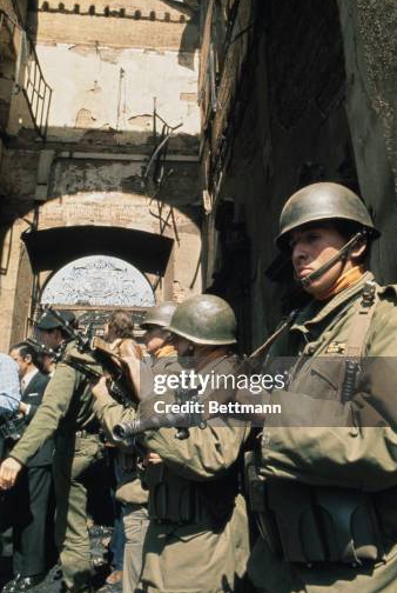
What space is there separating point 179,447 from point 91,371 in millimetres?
1301

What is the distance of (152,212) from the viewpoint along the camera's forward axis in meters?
10.7

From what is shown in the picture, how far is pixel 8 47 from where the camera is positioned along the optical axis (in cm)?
1042

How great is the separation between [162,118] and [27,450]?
10152 mm

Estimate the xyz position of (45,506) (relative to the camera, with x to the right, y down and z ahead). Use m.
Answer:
(-1.24, 1.68, 3.93)

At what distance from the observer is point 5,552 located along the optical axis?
431 centimetres

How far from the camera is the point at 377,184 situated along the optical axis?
259 centimetres

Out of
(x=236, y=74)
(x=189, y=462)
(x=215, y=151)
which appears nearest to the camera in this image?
(x=189, y=462)

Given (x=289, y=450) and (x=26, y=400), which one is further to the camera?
(x=26, y=400)

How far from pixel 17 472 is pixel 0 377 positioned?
32.7 inches

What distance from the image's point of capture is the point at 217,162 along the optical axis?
8792 mm

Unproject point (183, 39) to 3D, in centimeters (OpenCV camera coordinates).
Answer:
(-38, -664, 1203)

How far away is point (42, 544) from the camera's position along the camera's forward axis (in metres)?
3.83

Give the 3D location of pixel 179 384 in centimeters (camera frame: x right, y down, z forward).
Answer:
(-7, 33, 185)

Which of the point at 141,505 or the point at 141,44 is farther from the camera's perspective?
the point at 141,44

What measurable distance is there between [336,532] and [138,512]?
2.10m

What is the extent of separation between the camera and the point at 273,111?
537cm

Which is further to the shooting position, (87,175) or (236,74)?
(87,175)

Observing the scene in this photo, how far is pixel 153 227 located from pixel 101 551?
23.6 feet

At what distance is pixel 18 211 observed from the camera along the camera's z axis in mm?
10238

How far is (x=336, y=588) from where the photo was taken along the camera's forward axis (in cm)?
125

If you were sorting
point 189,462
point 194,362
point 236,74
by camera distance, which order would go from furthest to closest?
point 236,74
point 194,362
point 189,462

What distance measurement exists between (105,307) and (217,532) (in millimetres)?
9185
